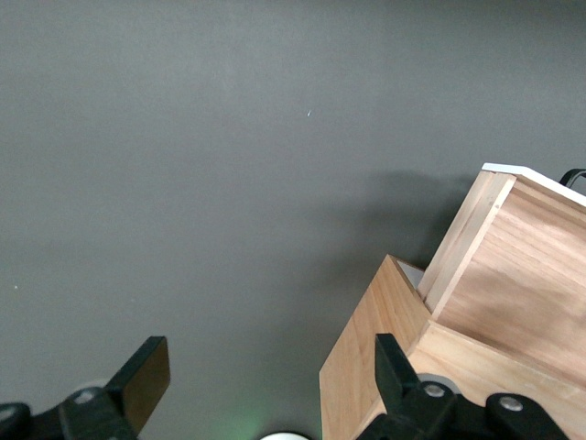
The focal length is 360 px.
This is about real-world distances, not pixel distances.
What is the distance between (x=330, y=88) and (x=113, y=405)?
19.13 inches

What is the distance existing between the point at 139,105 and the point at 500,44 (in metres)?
0.519

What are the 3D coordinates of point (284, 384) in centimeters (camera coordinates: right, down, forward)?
(-2.2, 30.0, 66.1)

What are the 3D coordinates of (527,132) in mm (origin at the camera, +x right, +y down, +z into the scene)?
(340, -134, 516)

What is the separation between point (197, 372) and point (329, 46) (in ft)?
1.958

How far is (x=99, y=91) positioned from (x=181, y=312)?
376 mm

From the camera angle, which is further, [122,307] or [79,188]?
[122,307]

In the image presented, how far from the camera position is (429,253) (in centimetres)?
57.5

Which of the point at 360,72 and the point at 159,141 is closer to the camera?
the point at 360,72

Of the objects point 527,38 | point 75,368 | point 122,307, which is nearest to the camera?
point 527,38

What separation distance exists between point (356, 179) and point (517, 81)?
0.858ft

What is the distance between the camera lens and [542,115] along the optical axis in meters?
0.508

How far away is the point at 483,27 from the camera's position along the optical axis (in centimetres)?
47.9

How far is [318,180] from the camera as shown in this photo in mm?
547

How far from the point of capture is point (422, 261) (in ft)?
1.902

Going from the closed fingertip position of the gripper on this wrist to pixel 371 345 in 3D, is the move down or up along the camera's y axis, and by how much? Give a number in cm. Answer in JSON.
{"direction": "down", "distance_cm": 10.4}

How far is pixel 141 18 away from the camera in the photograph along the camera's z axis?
0.489 meters

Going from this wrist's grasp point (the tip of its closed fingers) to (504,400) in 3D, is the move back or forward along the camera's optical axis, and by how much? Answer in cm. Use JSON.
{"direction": "back", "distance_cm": 6.4}

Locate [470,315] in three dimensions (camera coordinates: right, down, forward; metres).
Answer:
(0.233, 0.123, 0.472)

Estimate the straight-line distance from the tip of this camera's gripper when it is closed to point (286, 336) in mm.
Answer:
486

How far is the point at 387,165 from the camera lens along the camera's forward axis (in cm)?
53.7

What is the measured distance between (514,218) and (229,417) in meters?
0.608

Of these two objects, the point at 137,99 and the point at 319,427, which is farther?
the point at 319,427

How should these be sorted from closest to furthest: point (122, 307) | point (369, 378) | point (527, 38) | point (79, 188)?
1. point (369, 378)
2. point (527, 38)
3. point (79, 188)
4. point (122, 307)

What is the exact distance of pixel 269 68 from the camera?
0.503 metres

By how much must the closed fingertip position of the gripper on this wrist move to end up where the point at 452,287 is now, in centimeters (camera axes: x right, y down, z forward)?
(18.6, 0.9, 23.2)

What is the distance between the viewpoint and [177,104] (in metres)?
0.521
